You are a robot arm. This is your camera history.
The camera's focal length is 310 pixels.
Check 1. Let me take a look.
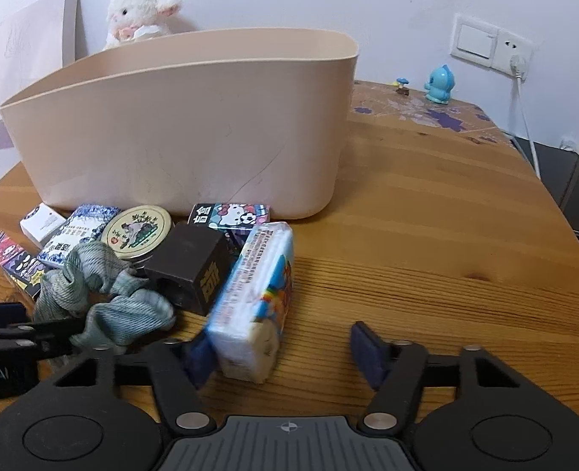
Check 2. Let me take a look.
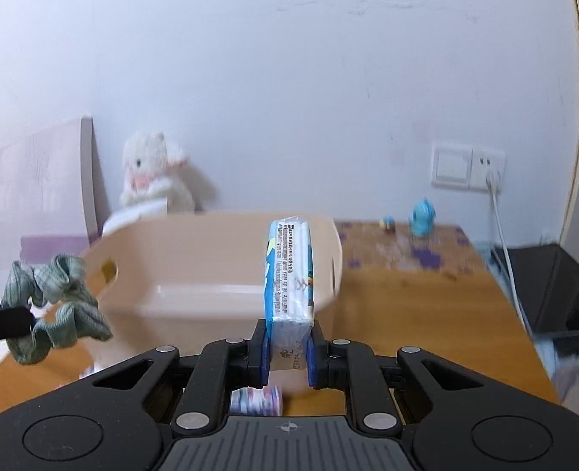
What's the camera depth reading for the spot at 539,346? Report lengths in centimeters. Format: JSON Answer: {"estimate_cm": 37.0}
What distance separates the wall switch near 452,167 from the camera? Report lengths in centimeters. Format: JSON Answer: {"estimate_cm": 58.3}
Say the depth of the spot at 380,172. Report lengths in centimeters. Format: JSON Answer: {"estimate_cm": 61.8}
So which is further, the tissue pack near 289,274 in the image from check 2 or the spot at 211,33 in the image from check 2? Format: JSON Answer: {"estimate": "spot at 211,33 in the image from check 2"}
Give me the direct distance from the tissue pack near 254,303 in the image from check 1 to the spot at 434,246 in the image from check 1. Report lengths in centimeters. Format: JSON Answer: {"estimate_cm": 15.1}
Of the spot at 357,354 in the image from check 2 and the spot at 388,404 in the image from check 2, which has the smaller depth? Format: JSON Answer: {"estimate": "spot at 388,404 in the image from check 2"}
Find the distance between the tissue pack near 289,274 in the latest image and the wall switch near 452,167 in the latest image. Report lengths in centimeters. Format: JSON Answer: {"estimate_cm": 58.5}
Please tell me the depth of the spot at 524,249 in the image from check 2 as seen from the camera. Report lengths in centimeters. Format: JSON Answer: {"estimate_cm": 58.4}
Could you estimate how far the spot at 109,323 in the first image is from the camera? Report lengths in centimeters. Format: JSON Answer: {"estimate_cm": 12.7}
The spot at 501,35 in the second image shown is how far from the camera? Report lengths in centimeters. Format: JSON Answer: {"estimate_cm": 44.6}
